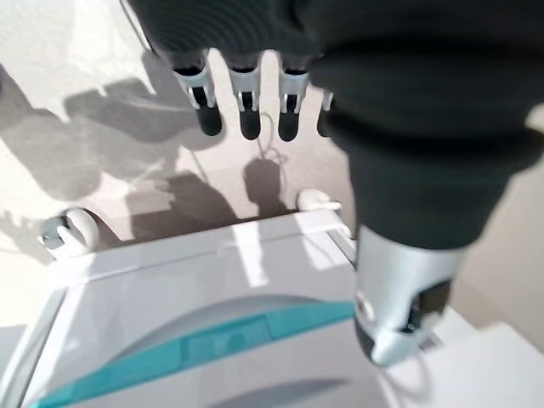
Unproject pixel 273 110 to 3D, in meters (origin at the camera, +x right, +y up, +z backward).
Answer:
(0.010, 0.232, -0.535)

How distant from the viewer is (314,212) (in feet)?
1.83

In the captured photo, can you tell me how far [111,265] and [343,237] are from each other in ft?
1.28

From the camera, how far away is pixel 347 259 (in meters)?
0.42

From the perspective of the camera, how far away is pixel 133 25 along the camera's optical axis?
1.384 ft

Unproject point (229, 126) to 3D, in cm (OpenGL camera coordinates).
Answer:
(-7.9, 19.8, -52.5)

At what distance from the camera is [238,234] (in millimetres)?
482

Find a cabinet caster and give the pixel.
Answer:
(66, 229)

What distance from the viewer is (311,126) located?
22.38 inches

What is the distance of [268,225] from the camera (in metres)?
0.51

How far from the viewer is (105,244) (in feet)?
1.81

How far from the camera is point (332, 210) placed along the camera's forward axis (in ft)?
2.02
